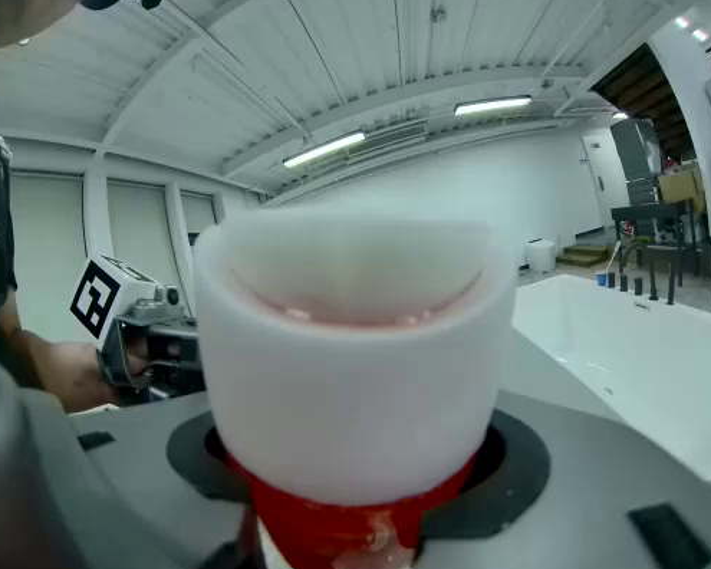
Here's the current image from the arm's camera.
Can you tell how far the spot at pixel (155, 309) is from the camera? Reply in plain English.
Answer:
Looks like 16 cm.
Can you tell how far the spot at pixel (489, 177) is from the camera? Reply in plain English.
Answer:
Looks like 332 cm.
Can you tell how far the spot at pixel (433, 117) is from the camera? Reply in plain English.
Answer:
Looks like 244 cm.
